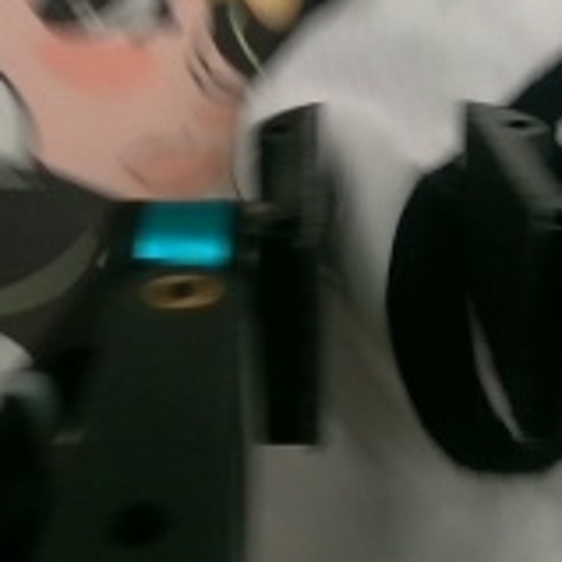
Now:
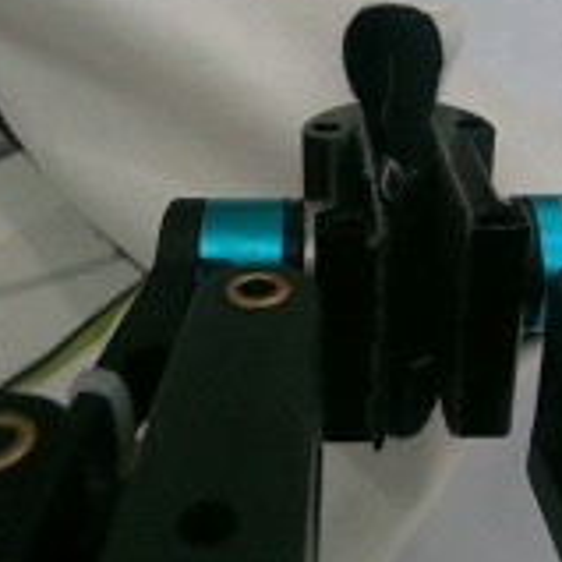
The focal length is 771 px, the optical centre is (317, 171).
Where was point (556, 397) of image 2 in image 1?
on the gripper
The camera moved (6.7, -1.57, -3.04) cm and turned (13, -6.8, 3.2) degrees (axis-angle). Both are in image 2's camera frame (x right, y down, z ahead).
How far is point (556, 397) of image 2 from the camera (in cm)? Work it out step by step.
In image 1: it moves with the camera, so can't triangulate
Depth by eye ≈ 7.4 cm
